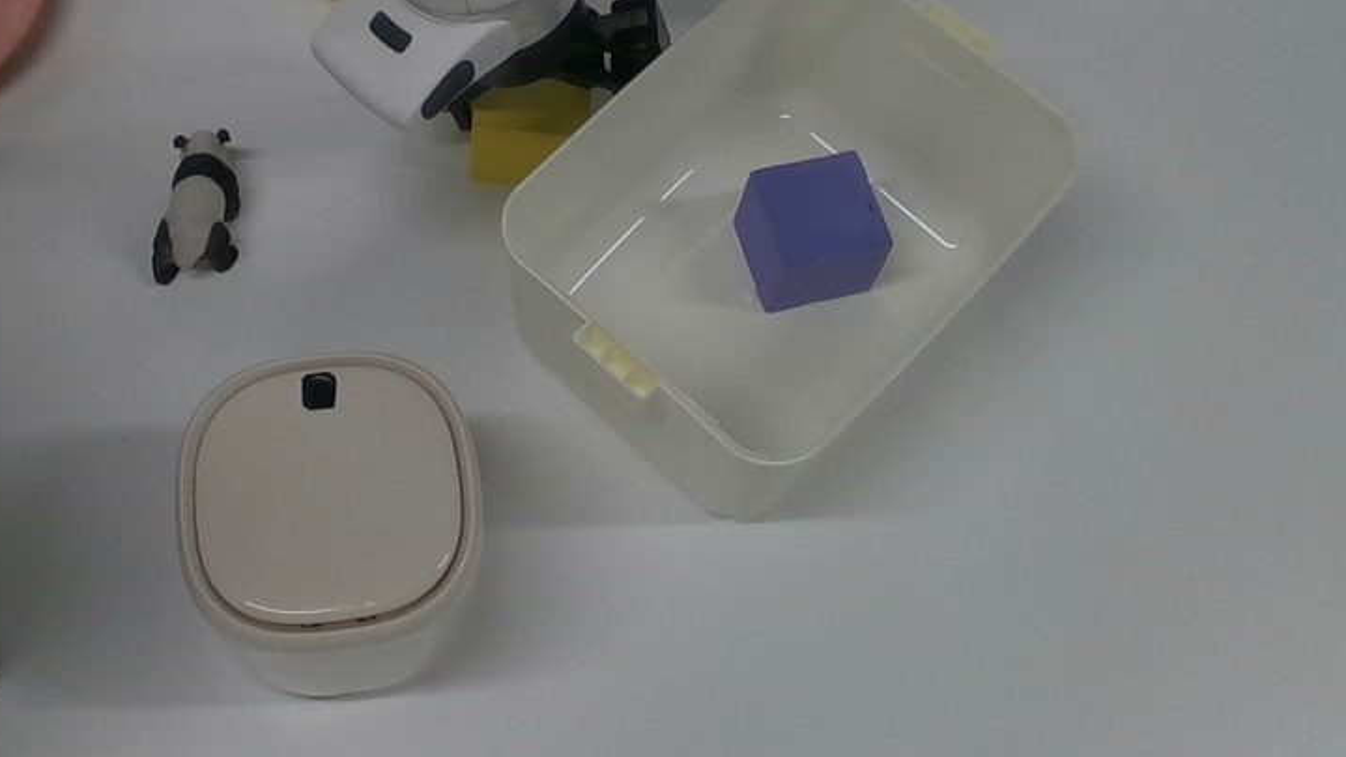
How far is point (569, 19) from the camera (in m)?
0.784
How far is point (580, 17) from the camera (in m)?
0.806
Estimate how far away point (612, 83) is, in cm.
87.7
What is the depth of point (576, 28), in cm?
80.0
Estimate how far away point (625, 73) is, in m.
0.877
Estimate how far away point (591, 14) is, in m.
0.835
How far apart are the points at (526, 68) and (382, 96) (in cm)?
8.8
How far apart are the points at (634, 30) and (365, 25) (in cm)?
15.3
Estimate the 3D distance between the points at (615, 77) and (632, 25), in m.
0.049
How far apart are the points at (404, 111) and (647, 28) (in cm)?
15.8
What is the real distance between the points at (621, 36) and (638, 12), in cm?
1.6
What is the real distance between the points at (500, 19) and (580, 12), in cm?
9.2
